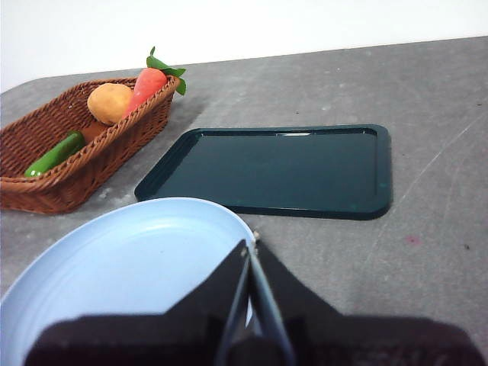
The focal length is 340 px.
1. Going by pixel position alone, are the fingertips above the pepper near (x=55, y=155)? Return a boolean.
False.
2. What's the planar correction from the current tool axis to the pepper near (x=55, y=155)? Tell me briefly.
Shift 23.7 cm left and 4.9 cm down.
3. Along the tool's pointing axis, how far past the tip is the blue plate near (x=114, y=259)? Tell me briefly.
15.8 cm.
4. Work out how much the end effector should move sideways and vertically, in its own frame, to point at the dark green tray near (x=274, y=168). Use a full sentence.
It's 2.7 cm right and 5.3 cm down in the gripper's frame.
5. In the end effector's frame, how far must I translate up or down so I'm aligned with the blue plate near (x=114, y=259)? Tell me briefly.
You'd move 10.4 cm down.
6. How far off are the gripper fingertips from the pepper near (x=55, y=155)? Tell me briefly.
About 38.5 cm from the pepper near (x=55, y=155).
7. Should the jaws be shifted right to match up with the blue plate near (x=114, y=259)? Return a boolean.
False
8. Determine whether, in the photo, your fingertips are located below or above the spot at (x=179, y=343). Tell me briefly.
The fingertips appear above the spot at (x=179, y=343) in the photo.
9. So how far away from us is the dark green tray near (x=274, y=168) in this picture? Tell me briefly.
The dark green tray near (x=274, y=168) sits about 38.4 cm away.
